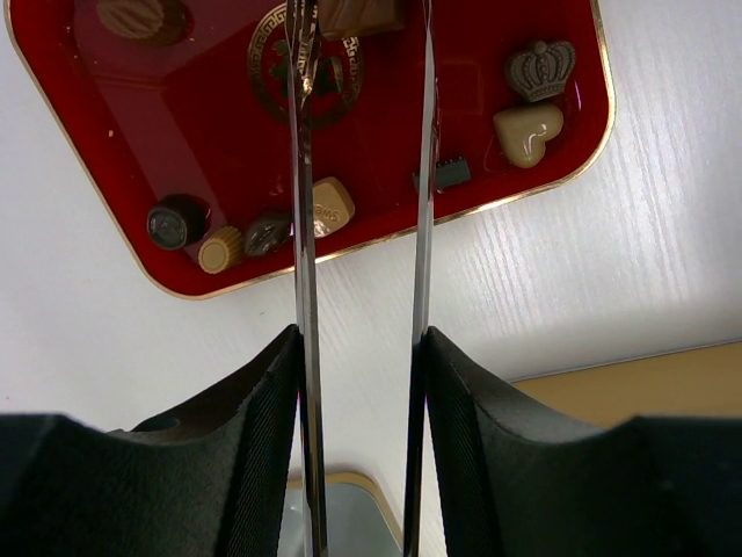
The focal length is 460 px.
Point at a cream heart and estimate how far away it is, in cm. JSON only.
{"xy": [524, 128], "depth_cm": 19.4}
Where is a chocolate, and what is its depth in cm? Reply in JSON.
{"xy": [269, 232], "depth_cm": 23.1}
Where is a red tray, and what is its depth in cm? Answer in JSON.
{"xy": [183, 116], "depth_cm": 22.7}
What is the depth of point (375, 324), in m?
0.257
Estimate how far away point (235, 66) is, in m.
0.214
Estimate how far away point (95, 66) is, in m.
0.224
